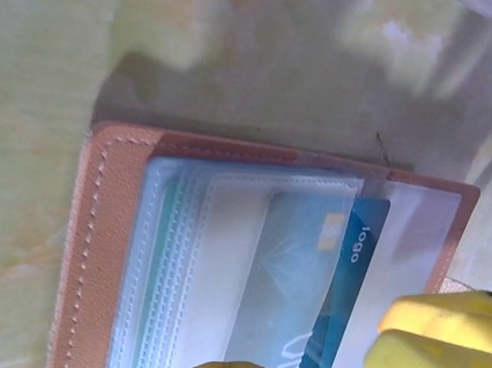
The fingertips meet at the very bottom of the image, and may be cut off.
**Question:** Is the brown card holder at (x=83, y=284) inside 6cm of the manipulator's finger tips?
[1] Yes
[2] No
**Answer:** [1]

